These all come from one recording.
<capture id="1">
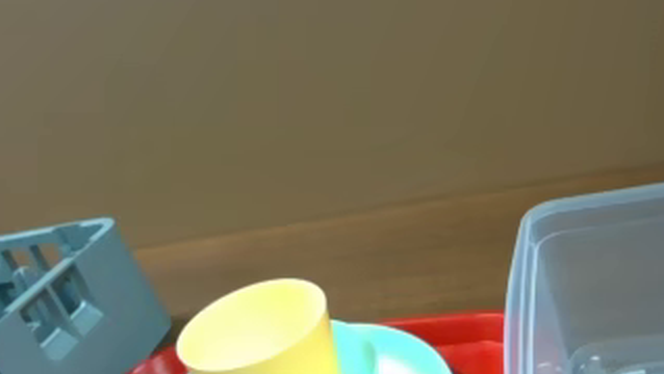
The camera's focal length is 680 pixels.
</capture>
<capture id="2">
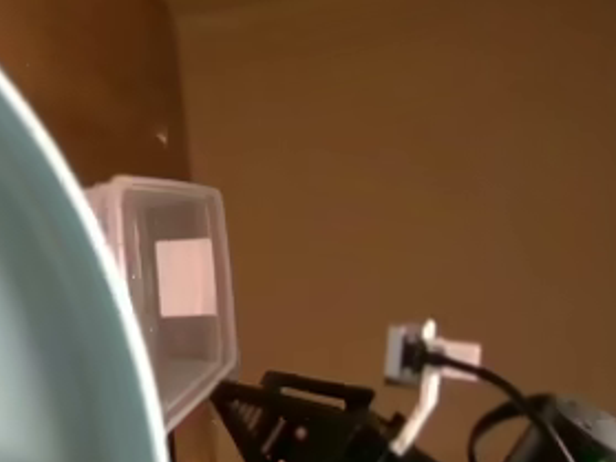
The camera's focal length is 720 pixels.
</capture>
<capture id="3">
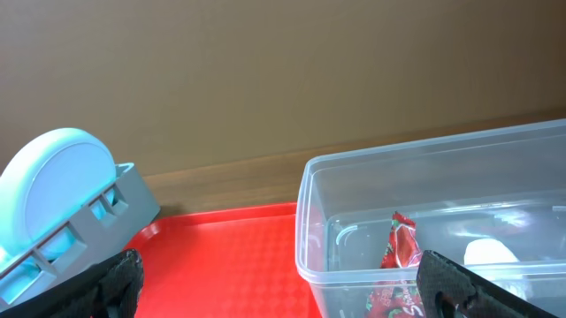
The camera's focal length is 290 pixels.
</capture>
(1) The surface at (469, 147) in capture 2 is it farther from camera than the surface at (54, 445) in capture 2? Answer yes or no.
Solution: yes
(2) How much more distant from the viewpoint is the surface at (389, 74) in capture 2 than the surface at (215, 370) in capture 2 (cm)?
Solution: Around 28.1 cm deeper.
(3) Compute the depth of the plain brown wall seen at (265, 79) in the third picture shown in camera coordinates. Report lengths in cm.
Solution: 57.8 cm from the camera.
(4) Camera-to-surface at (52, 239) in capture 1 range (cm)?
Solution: Roughly 54.2 cm from the viewpoint.
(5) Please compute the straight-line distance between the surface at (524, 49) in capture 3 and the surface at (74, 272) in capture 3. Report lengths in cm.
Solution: Approximately 77.3 cm.
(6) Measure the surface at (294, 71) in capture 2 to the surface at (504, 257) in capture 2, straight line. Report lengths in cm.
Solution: They're about 35.6 cm apart.
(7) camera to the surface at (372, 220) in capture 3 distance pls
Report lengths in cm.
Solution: Its depth is about 37.0 cm.
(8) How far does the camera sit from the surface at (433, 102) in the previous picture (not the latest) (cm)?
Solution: 95.3 cm or so.
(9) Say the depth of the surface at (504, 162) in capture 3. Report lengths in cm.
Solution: The camera is 32.0 cm from the surface at (504, 162) in capture 3.
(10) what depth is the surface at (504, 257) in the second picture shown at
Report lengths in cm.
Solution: Looks like 95.0 cm.
